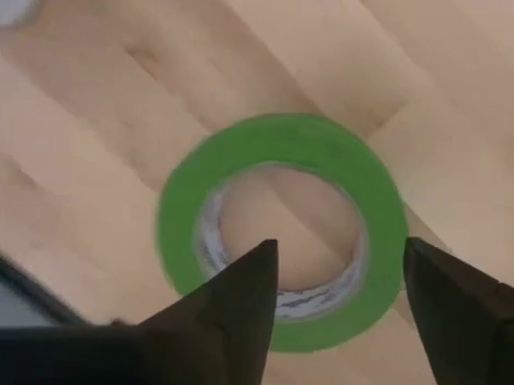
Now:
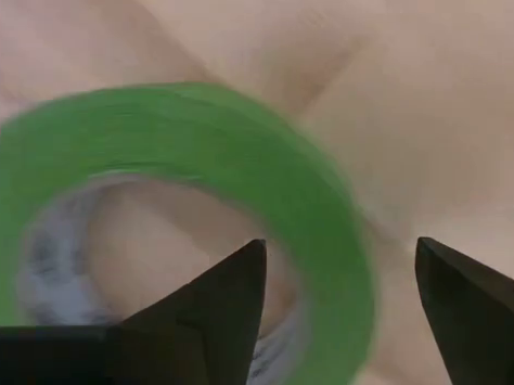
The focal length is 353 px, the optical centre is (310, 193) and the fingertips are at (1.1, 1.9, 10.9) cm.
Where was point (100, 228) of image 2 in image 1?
[234, 198]
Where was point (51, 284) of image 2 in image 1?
[207, 231]
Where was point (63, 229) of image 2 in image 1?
[219, 197]
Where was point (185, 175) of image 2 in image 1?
[310, 166]
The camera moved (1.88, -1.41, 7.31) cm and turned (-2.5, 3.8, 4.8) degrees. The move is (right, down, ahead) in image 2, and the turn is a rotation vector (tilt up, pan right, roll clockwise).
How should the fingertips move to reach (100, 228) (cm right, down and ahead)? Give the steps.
Match in image 1: (234, 198)
Lens distortion: small
With the camera's turn undone = (234, 198) rotated by (2.5, -3.8, -4.8) degrees = (209, 190)
Shift in x = 209 - 100 = 109 px
Pixels from centre = 209 - 310 = -101 px
Depth = (focal length · move right - pixels from centre · move ahead) / shift = (353 · 1.88 - (-101) · 7.31) / 109 = (663.64 - (-738.31)) / 109 = 1401.95 / 109 = 12.9 cm
Right of the camera = (x - centre x) · depth / focal length = (100 - 310) · 12.9 / 353 = -7.7 cm
Down from the camera = (y - centre y) · depth / focal length = (228 - 193) · 12.9 / 353 = 1.3 cm
Offset = (right, down, depth) - fingertips = (-7.7, 1.3, 12.9) - (1.1, 1.9, 10.9) = (-8.8, -0.6, 2.0) cm
Would the fingertips close on that exact spot? no
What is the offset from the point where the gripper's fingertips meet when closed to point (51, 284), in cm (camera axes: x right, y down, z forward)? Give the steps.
Match in image 1: (207, 231)
Lens distortion: small
With the camera's turn undone = (207, 231) rotated by (2.5, -3.8, -4.8) degrees = (185, 226)
Shift in x = 185 - 51 = 134 px
Pixels from centre = 185 - 310 = -125 px
Depth = (focal length · move right - pixels from centre · move ahead) / shift = (353 · 1.88 - (-125) · 7.31) / 134 = (663.64 - (-913.75)) / 134 = 1577.39 / 134 = 11.8 cm
Right of the camera ≈ -8.8 cm
Down from the camera ≈ 3.1 cm
Offset = (right, down, depth) - fingertips = (-8.8, 3.1, 11.8) - (1.1, 1.9, 10.9) = (-9.9, 1.2, 0.9) cm
Would the fingertips close on that exact spot? no
